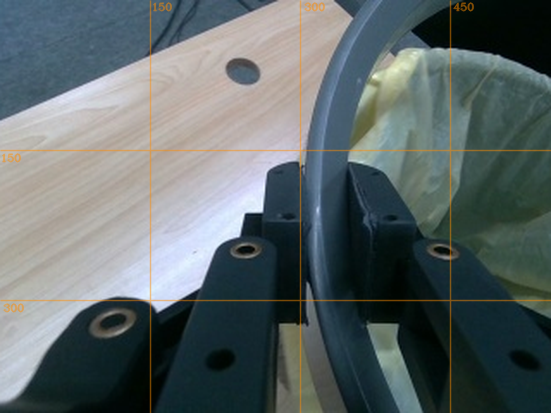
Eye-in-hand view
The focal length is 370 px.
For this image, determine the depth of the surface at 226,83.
51.1 cm
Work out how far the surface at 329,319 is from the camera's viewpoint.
8.8 cm
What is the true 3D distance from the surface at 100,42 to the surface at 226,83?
97.2 cm
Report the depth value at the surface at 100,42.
125.4 cm
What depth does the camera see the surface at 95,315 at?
6.3 cm
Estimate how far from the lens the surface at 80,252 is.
38.3 cm
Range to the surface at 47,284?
36.5 cm
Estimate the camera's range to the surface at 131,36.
129.5 cm
